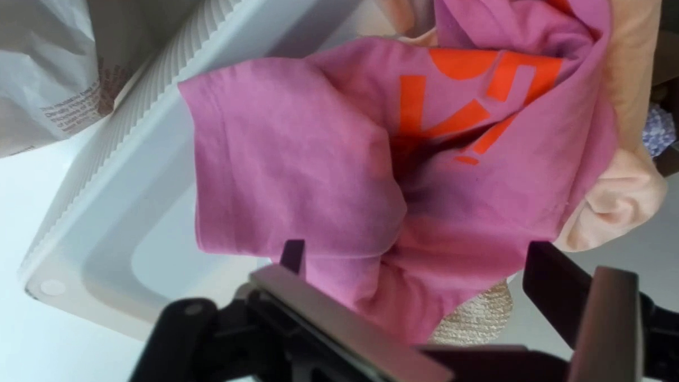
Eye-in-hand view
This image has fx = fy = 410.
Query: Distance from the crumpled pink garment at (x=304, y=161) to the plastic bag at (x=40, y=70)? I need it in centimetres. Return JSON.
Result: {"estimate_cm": 16.5}
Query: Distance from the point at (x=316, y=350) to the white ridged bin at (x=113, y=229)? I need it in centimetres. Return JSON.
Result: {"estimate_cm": 20.1}
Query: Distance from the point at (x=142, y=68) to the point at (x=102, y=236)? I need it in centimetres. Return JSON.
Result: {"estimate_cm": 14.9}
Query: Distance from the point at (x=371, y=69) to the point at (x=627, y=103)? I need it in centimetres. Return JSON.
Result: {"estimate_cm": 12.9}
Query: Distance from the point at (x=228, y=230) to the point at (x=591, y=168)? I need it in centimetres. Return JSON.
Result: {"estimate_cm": 17.7}
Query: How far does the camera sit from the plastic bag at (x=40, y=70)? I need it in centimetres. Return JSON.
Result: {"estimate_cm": 22.7}
